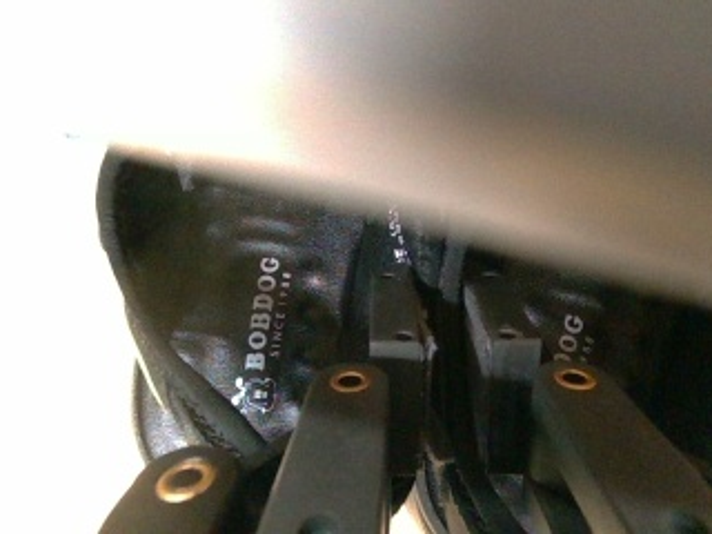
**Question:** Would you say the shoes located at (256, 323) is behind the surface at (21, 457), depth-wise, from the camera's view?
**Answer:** No

